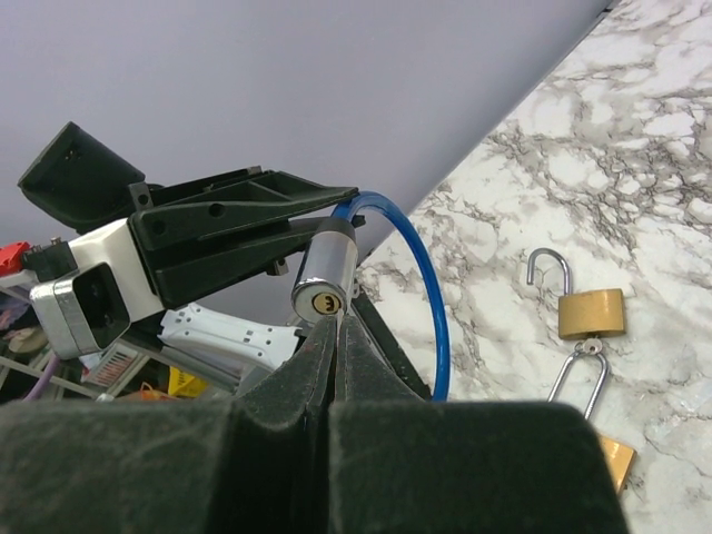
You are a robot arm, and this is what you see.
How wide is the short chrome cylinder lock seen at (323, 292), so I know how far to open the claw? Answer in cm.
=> around 2.3cm
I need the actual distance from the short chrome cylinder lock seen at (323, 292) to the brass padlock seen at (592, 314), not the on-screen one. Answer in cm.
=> around 39.4cm
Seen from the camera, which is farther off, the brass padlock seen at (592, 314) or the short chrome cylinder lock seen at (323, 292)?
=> the brass padlock
